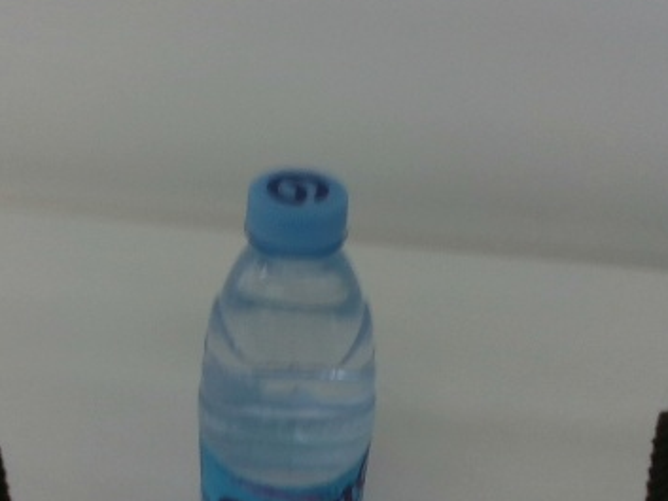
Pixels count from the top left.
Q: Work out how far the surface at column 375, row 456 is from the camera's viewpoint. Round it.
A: 39 centimetres
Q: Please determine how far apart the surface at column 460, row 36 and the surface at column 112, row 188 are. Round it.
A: 26 centimetres
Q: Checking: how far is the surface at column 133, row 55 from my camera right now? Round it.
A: 55 centimetres
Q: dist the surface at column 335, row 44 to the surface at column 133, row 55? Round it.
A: 13 centimetres
